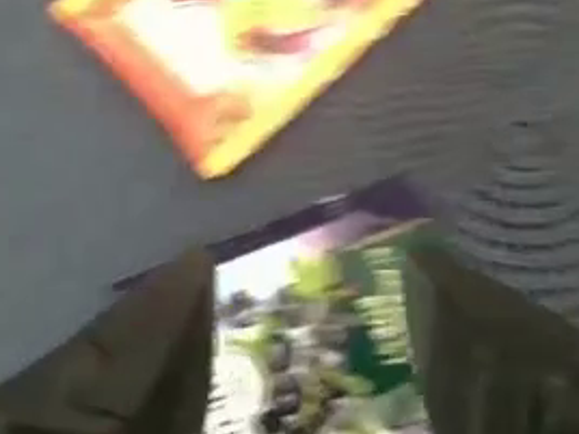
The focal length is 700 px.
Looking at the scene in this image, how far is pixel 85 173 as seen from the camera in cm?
17.8

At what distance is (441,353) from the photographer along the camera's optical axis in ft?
0.305

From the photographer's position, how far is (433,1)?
7.01 inches

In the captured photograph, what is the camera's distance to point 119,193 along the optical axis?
176 mm

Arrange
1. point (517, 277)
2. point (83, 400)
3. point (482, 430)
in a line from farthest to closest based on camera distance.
point (517, 277) > point (482, 430) > point (83, 400)

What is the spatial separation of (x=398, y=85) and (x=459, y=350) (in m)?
0.101

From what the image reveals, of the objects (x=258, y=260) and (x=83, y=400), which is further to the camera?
(x=258, y=260)

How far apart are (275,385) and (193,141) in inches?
2.43

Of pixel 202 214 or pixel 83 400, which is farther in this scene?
pixel 202 214

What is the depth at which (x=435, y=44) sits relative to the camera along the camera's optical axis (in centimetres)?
17.7

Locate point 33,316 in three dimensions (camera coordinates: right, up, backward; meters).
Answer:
(-0.064, -0.025, -0.174)

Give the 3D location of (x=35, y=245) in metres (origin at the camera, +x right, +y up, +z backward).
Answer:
(-0.065, -0.007, -0.176)

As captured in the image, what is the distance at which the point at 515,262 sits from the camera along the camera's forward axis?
168mm

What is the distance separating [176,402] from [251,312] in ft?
0.297

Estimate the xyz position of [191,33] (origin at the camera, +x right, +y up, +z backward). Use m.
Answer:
(-0.025, 0.047, -0.177)

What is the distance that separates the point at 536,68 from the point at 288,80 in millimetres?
61

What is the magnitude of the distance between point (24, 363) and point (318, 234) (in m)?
0.079

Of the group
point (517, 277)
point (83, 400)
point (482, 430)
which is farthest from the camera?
point (517, 277)

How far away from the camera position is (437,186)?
0.564 feet

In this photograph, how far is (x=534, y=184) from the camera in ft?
0.559

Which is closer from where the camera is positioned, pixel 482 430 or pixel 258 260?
pixel 482 430

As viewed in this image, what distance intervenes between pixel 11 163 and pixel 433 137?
0.356ft

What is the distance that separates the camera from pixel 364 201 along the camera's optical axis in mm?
172
